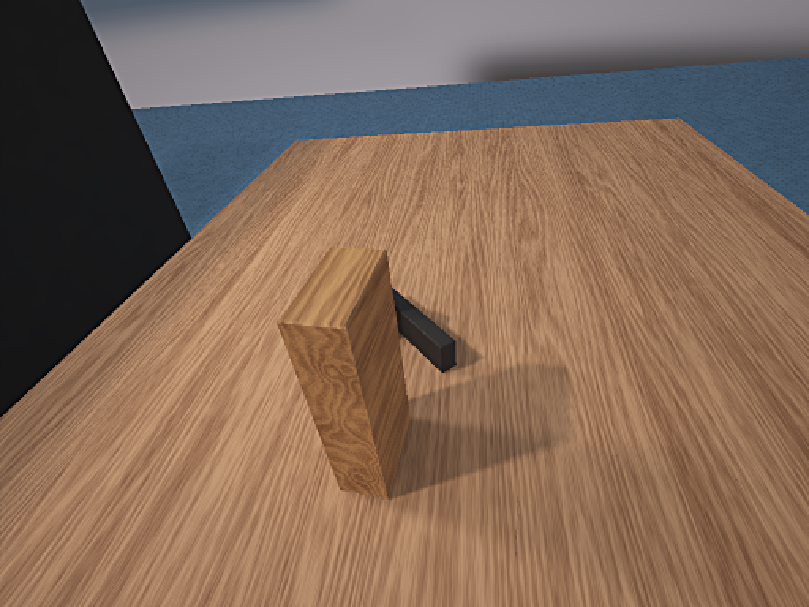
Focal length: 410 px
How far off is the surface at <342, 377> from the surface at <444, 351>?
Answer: 11.0 cm
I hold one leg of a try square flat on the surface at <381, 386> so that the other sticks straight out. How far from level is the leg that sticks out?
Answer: 0°
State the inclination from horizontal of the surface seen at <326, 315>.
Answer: 1°
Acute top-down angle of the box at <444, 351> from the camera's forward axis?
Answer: 29°
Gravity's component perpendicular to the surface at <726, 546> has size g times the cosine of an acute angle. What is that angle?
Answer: 0°
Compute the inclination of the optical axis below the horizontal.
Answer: 38°
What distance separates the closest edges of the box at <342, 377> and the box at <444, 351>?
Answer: 3.7 cm
